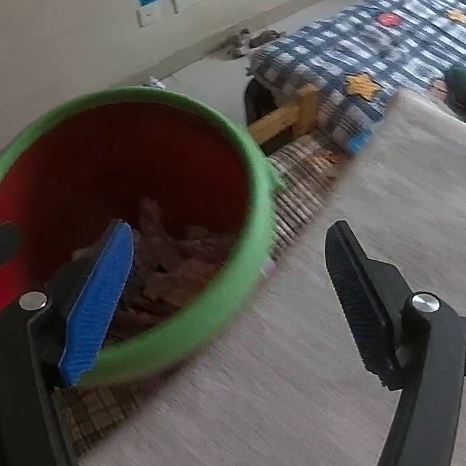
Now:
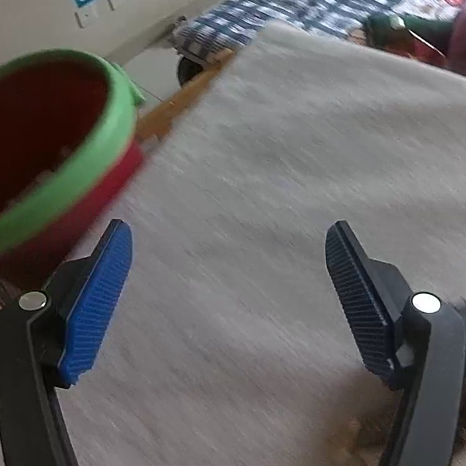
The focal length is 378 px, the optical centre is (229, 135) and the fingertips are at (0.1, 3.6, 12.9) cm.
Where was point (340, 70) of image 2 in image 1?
out of view
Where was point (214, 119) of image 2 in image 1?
[357, 216]
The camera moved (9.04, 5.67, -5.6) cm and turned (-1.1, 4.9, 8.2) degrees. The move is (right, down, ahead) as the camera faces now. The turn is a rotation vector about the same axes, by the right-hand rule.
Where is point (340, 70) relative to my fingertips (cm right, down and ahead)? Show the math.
In image 1: out of view, so can't triangulate
Estimated depth ≈ 34.0 cm
Right of the camera ≈ 10.5 cm
Down from the camera ≈ -6.1 cm
From the fingertips = (right, down, depth) - fingertips = (10.5, -6.1, 34.0) - (0.1, 3.6, 12.9) = (10.4, -9.7, 21.1) cm
Between the fingers? no
